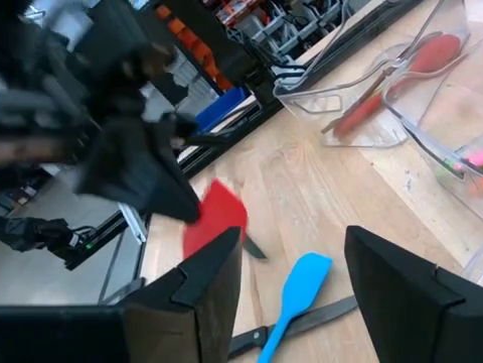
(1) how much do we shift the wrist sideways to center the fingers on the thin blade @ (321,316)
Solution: 4.5 cm right
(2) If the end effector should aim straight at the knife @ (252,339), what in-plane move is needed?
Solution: 2.0 cm left / 20.1 cm down
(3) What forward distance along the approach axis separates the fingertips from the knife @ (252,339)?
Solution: approximately 14.9 cm
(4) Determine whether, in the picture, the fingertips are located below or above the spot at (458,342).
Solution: above
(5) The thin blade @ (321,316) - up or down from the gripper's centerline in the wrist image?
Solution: down
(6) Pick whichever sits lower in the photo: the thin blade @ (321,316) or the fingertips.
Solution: the thin blade @ (321,316)
